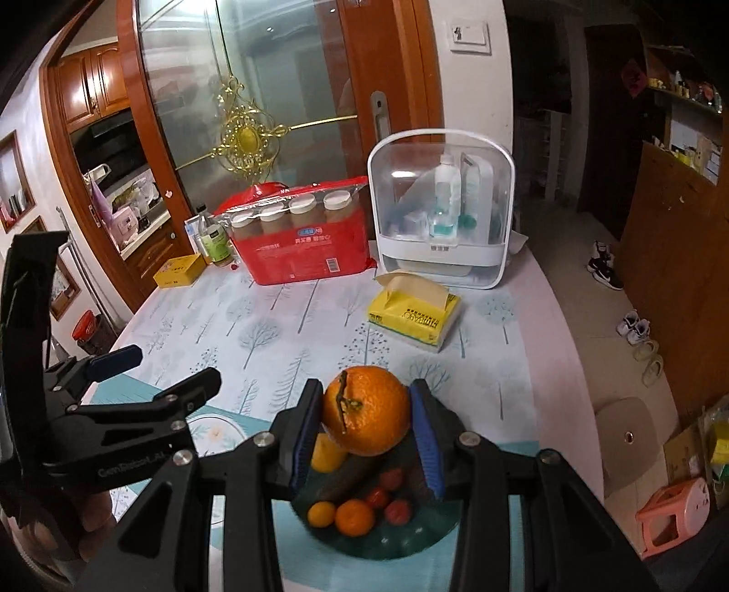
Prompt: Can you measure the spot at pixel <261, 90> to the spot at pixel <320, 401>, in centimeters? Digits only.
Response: 73.8

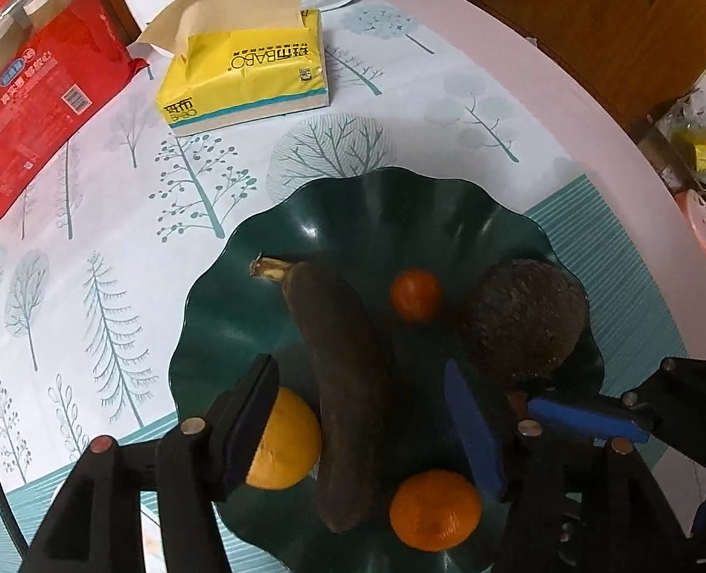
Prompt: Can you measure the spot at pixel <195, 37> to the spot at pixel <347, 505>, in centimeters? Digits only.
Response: 30.3

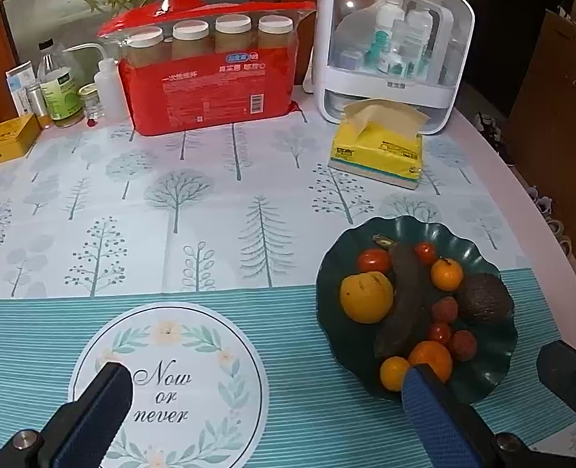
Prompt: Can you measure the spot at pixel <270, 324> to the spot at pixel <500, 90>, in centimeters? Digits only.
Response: 300.6

